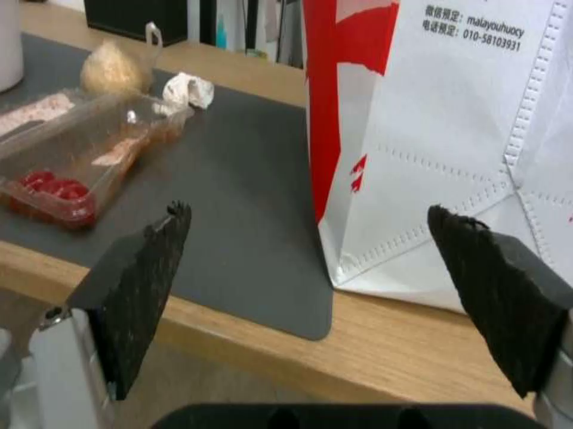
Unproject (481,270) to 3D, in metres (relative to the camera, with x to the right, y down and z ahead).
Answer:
(0.064, 0.014, 0.094)

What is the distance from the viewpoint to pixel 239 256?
25.9 centimetres

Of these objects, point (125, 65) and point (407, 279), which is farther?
point (125, 65)

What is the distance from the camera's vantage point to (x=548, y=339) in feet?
0.239

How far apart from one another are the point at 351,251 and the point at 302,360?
0.076 m

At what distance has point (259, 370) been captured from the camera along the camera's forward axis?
0.213m

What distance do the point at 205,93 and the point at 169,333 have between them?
33.7 centimetres

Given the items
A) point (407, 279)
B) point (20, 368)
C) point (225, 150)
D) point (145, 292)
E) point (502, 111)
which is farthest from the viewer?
point (225, 150)

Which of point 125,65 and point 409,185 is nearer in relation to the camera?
point 409,185

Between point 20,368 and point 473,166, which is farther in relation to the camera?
point 473,166

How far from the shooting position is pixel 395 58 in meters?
0.187

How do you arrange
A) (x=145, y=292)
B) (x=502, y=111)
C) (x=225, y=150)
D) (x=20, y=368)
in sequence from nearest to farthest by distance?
(x=20, y=368)
(x=145, y=292)
(x=502, y=111)
(x=225, y=150)

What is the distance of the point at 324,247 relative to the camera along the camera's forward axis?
26.0 centimetres

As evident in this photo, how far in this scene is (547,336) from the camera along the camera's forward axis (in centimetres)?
7.3

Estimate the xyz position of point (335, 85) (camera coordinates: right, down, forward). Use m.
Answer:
(0.036, -0.074, 0.220)

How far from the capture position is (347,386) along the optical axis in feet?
0.661

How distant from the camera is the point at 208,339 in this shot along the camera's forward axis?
0.689 ft

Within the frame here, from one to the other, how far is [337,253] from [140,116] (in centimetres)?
30.9

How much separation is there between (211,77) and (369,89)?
472 millimetres

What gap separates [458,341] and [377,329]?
6.8 cm

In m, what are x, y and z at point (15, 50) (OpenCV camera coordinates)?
(-0.372, -0.170, 0.397)

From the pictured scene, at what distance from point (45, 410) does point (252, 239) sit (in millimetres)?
217

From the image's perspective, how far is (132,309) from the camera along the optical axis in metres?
0.086
